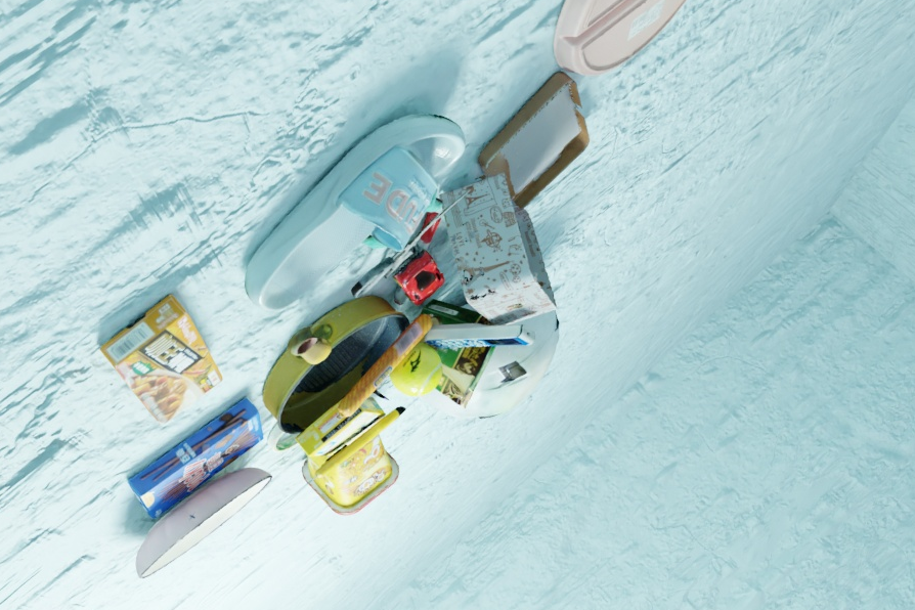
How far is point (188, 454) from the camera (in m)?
1.03
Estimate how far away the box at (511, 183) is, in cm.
105.9
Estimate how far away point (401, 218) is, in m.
0.94
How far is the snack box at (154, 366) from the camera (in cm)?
83.9
